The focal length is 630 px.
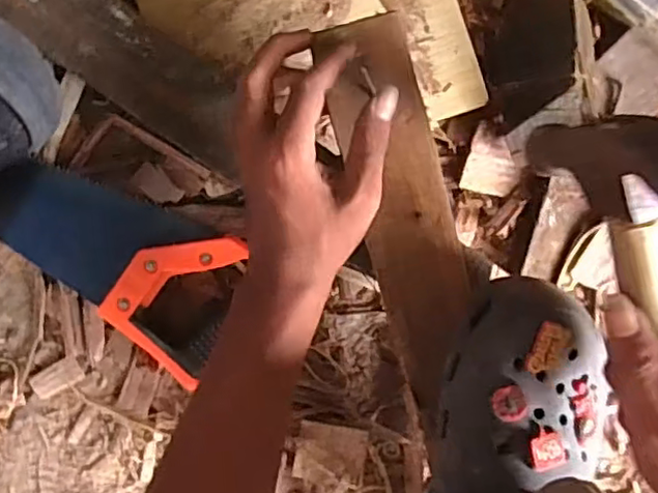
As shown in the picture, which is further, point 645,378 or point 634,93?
point 634,93

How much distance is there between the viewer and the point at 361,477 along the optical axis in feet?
1.823

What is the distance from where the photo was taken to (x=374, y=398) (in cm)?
54.8

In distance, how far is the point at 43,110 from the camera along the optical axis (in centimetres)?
39.5

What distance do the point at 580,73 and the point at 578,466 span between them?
0.837ft

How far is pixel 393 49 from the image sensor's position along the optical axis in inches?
15.03

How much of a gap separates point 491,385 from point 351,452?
175 millimetres

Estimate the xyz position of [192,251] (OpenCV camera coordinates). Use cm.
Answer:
(-10.8, 0.1, 47.9)

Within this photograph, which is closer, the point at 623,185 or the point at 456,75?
the point at 623,185

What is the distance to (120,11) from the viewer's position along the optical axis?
15.93 inches

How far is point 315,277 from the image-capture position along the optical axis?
364mm

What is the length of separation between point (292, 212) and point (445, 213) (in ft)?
0.381

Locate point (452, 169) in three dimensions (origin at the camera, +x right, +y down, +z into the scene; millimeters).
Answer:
(92, -64, 507)

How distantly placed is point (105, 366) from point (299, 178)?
0.899 ft

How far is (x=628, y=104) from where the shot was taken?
0.502m

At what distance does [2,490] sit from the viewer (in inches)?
21.03

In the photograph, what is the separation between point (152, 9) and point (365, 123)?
207 millimetres

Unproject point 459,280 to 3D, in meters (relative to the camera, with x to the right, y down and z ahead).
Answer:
(0.081, 0.018, 0.435)

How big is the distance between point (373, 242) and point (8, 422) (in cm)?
34.0

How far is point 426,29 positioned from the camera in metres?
0.471
